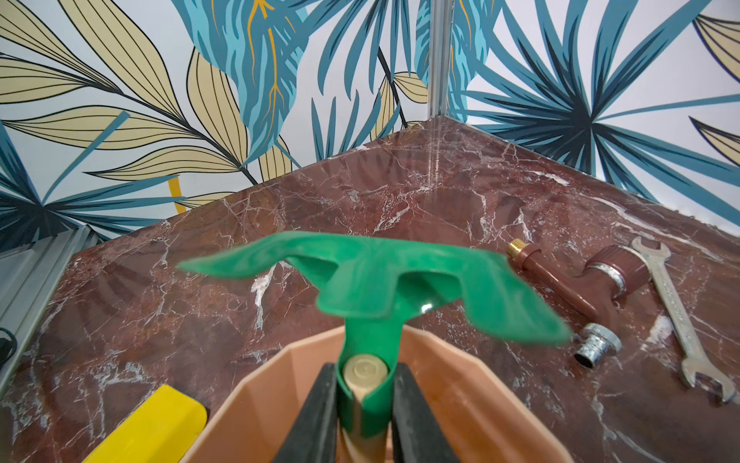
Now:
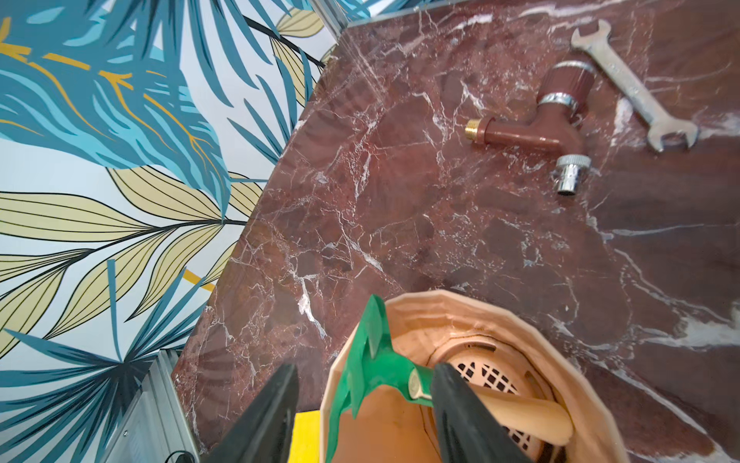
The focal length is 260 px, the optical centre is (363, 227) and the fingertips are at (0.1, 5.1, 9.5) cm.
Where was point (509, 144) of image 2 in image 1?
[544, 283]
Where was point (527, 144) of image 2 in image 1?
[562, 293]
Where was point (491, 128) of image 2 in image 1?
[535, 257]
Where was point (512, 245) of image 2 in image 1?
[505, 375]
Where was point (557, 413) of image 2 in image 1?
out of view
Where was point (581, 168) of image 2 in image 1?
[609, 347]
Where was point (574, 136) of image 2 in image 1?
[612, 314]
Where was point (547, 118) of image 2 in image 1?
[593, 282]
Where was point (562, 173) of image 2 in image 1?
[587, 339]
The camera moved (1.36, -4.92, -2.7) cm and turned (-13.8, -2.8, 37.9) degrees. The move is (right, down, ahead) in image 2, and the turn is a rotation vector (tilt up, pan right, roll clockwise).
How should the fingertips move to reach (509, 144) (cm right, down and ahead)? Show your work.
Match in image 1: (544, 283)
Lens distortion: small, but non-square pixels can throw off triangulation
Estimated depth ~ 25.6 cm
Right of the camera ~ 14.4 cm
Down from the camera ~ -7.6 cm
Offset = (right, down, depth) - fingertips = (14.4, -7.6, 25.6) - (0.1, 5.1, 9.5) = (14.3, -12.7, 16.1) cm
Between the fingers? no
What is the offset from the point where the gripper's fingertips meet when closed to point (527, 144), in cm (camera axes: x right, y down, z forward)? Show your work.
Match in image 1: (562, 293)
Lens distortion: small, but non-square pixels can throw off triangulation
Estimated depth ~ 24.3 cm
Right of the camera ~ 15.4 cm
Down from the camera ~ -7.3 cm
Offset = (right, down, depth) - fingertips = (15.4, -7.3, 24.3) - (0.1, 5.1, 9.5) = (15.3, -12.4, 14.8) cm
Between the fingers? no
